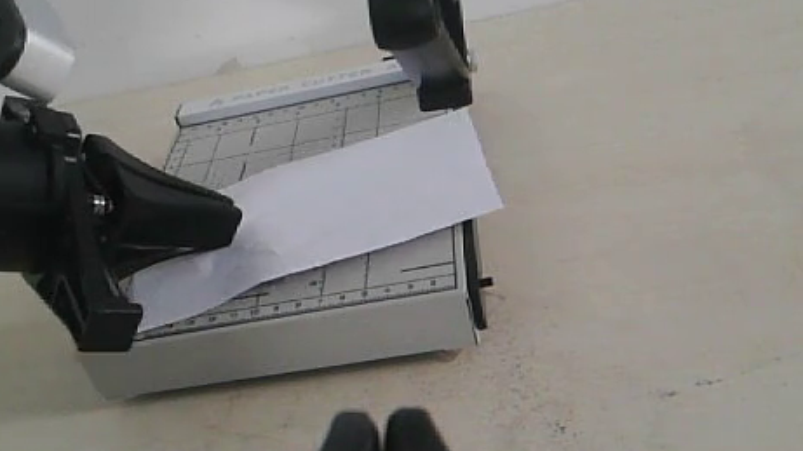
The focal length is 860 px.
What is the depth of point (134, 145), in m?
0.64
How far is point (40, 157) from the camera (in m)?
0.33
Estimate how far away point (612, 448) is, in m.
0.32
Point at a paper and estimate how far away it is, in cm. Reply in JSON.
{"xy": [406, 183], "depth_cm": 42.9}
